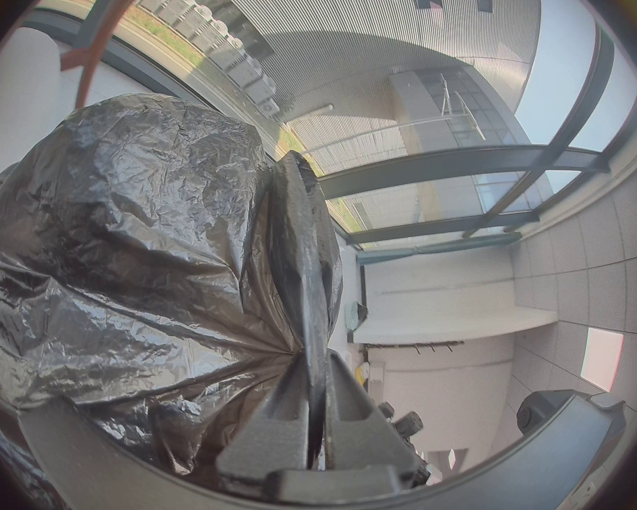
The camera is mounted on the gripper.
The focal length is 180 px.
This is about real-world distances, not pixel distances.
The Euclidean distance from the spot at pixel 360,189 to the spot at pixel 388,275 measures 7.3 ft.
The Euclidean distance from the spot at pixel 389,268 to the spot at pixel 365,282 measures 1.5 ft.
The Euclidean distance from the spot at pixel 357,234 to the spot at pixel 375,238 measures 0.8 ft.
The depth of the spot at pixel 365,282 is 10.1 ft.
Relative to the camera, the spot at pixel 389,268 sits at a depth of 9.8 ft.
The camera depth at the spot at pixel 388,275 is 9.8 ft.
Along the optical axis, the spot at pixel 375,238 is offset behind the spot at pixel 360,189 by 4.1 ft.
